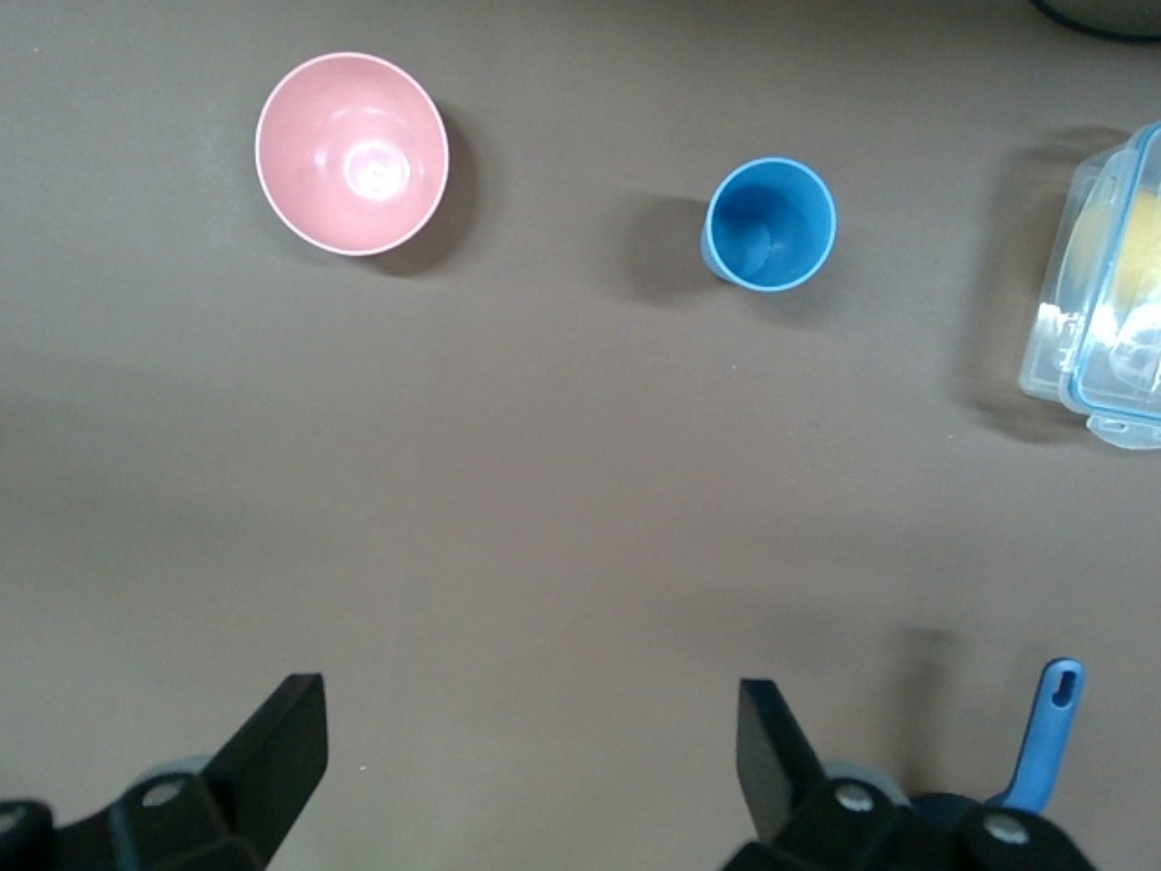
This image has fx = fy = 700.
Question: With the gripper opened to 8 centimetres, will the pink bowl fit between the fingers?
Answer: Nope.

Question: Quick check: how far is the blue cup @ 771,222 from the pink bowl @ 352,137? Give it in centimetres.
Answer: 32.1

